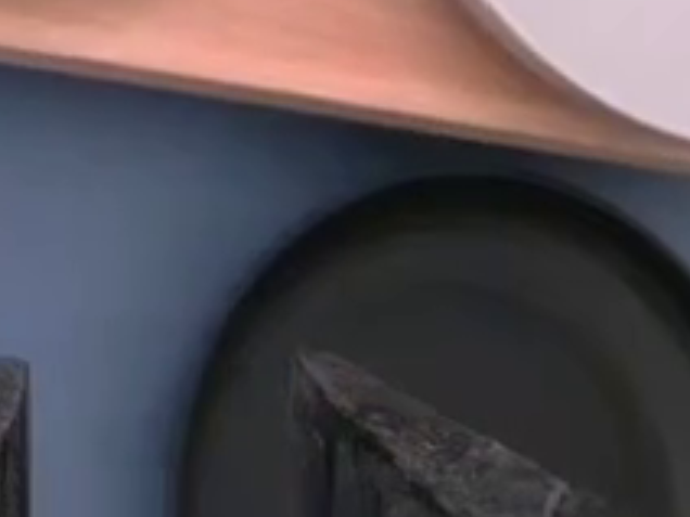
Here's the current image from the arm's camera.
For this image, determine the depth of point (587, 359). 35.9 centimeters
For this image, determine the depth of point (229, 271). 31.5 centimeters
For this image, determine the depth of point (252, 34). 28.5 centimeters
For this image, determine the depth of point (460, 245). 34.2 centimeters
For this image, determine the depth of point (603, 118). 33.3 centimeters
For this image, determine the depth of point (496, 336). 34.8 centimeters
